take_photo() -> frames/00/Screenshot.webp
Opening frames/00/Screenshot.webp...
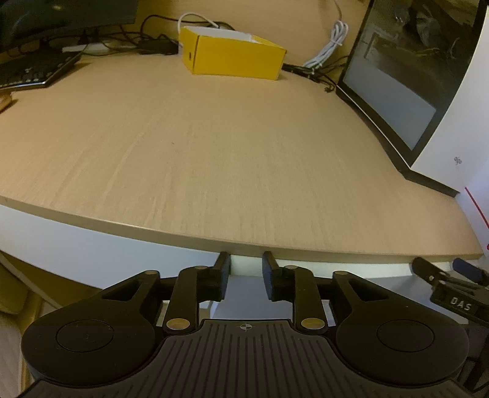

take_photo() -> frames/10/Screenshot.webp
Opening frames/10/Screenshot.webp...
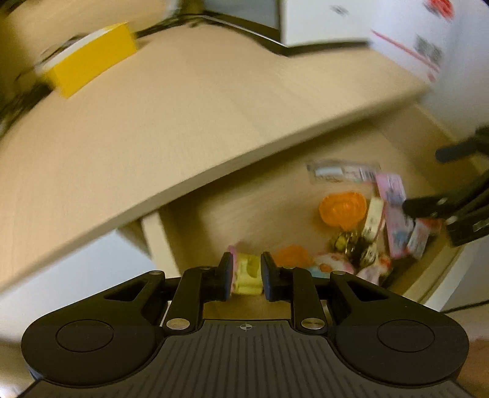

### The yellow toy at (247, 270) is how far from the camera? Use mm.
211 millimeters

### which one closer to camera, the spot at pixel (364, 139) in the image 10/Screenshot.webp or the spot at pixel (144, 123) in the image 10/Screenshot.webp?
The spot at pixel (144, 123) in the image 10/Screenshot.webp

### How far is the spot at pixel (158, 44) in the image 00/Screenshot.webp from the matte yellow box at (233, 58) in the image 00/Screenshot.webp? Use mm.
225 millimeters

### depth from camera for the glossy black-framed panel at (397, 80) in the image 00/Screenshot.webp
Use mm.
289 millimeters

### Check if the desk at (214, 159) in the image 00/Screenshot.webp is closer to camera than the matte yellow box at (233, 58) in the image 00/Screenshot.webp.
Yes

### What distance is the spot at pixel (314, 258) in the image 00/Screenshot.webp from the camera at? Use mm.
168 millimeters

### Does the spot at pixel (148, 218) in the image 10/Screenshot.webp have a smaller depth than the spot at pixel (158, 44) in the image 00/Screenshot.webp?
Yes

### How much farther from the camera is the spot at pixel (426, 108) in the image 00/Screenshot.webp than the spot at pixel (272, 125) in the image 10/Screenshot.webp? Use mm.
42 millimeters

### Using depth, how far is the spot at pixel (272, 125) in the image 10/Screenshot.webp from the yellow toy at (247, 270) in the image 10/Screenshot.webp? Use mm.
135 millimeters

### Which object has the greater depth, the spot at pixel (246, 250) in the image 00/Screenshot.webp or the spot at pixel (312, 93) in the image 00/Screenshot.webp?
The spot at pixel (312, 93) in the image 00/Screenshot.webp

